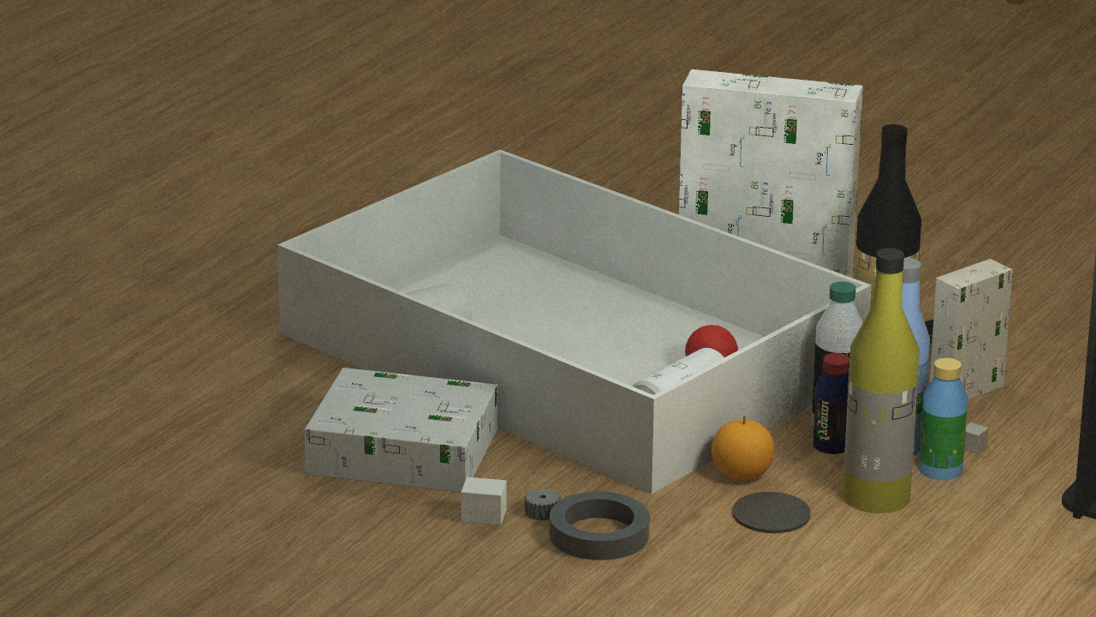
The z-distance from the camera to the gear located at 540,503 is 3.70 m.
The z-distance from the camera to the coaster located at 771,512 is 3.72 m.
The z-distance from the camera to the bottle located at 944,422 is 3.77 m.
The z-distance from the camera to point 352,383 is 3.88 m.
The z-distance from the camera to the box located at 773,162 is 4.11 m.
